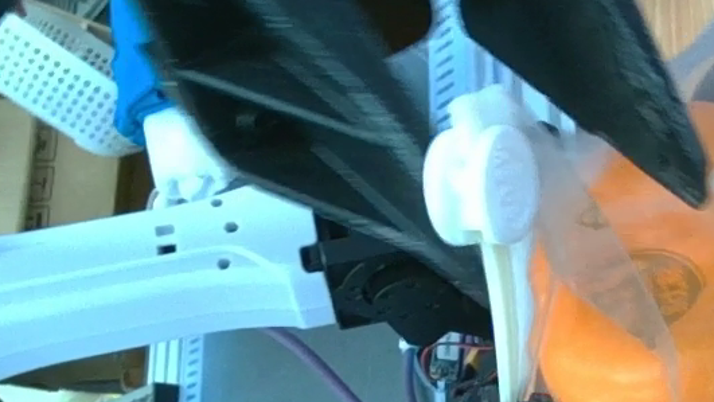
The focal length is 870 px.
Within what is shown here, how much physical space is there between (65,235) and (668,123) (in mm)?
327

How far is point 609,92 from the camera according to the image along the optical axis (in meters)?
0.160

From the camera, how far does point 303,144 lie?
17.8 centimetres

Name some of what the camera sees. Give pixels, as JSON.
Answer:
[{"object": "orange fruit", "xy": [655, 327]}]

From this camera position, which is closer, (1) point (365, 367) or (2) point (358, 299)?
(2) point (358, 299)

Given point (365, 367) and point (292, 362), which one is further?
point (292, 362)

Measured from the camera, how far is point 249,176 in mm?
183

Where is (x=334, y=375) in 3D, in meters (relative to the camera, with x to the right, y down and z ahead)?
(-0.015, 0.130, 0.645)

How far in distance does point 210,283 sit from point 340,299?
5.8 centimetres

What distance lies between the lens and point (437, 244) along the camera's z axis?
0.487 ft

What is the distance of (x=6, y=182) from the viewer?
1264 mm

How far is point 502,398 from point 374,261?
0.259 metres

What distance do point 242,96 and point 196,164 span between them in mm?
687

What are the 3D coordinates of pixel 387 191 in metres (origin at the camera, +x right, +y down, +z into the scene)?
(0.006, -0.001, 0.154)

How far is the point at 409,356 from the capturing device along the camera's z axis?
0.576 meters

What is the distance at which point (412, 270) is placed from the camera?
39.6 cm

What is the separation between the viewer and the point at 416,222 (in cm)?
15.0
